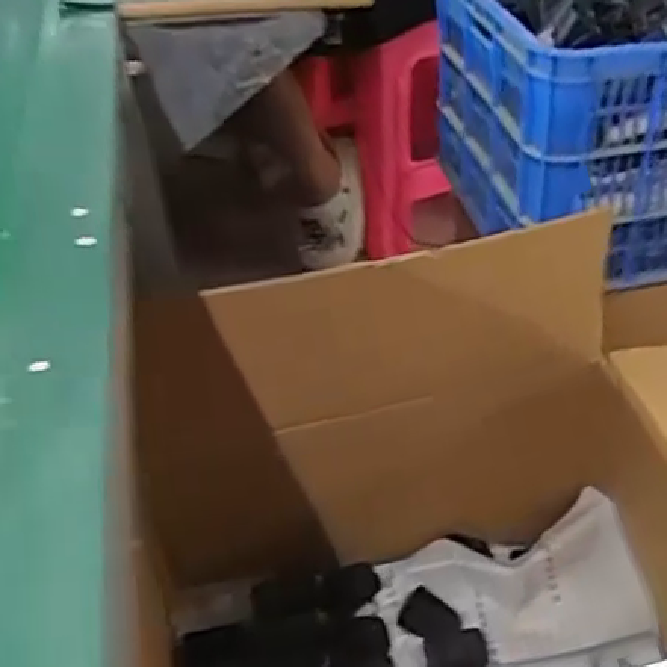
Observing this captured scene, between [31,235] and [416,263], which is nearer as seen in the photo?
[416,263]

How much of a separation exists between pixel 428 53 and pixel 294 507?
840mm

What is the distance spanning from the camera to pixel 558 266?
0.84 meters

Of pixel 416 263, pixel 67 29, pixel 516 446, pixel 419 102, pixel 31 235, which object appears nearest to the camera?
pixel 416 263

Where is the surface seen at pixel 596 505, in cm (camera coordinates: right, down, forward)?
(30.0, 19.7, 96.1)

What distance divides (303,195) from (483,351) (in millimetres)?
1033

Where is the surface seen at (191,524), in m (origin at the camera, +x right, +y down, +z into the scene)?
(-0.147, 0.201, 0.948)

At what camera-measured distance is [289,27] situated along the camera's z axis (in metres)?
0.87

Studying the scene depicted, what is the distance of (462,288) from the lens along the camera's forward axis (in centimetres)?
80.7

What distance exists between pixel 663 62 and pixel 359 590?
0.65m

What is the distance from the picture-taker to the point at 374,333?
2.665ft

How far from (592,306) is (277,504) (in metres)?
0.41

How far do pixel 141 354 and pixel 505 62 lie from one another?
479 mm

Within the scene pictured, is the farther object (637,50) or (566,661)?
(566,661)

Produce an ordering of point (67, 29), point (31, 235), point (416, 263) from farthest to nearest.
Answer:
point (31, 235) > point (67, 29) > point (416, 263)

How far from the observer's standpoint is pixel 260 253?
62.88 inches

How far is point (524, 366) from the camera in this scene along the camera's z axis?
896 millimetres

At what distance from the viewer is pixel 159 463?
0.92 metres

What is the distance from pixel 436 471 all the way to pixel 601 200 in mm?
347

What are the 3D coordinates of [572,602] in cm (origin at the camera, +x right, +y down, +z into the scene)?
(26.4, 29.8, 93.8)

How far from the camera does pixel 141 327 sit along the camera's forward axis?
0.84m

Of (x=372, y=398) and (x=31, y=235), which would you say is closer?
(x=372, y=398)

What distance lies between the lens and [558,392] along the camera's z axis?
935 millimetres
